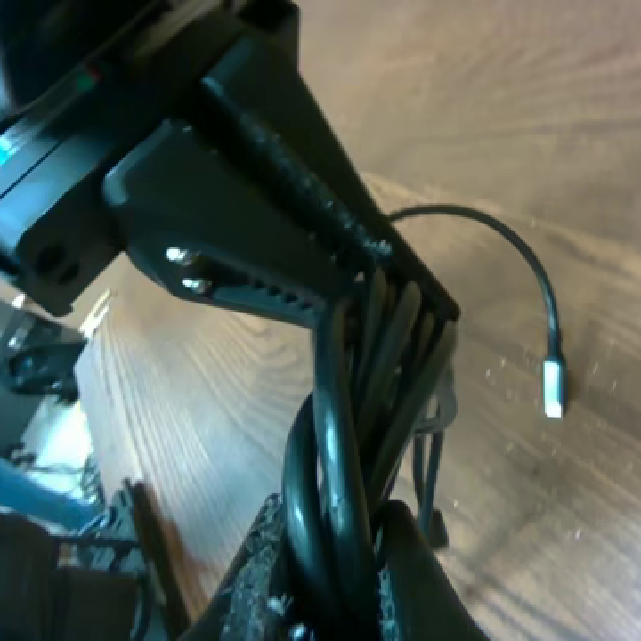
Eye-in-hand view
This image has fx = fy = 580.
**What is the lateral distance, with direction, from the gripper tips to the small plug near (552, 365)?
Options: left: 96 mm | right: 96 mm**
right: 96 mm

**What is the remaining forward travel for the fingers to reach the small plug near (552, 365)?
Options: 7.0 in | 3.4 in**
7.0 in

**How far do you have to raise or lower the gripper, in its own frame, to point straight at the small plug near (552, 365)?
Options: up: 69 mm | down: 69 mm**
down: 69 mm

